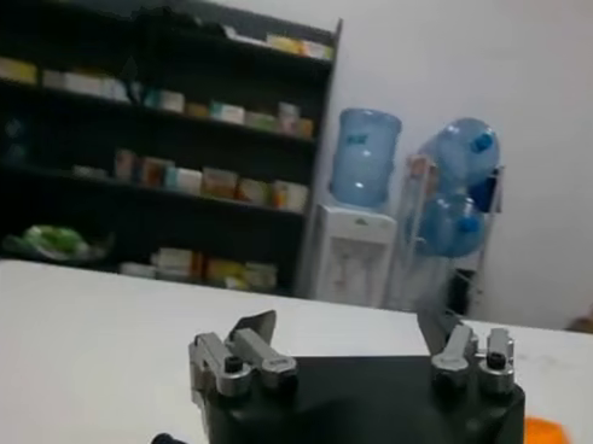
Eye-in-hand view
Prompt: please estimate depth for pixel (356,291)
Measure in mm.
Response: It's roughly 1649 millimetres from the lens.

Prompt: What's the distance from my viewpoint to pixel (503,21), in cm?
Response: It's roughly 185.5 centimetres from the lens.

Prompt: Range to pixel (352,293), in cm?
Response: Its depth is about 164.7 centimetres.

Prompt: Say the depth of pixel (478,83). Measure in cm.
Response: 189.6 centimetres from the camera.

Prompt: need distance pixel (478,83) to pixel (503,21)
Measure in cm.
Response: My estimate is 31.4 centimetres.

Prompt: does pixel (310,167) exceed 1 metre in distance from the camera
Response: Yes.

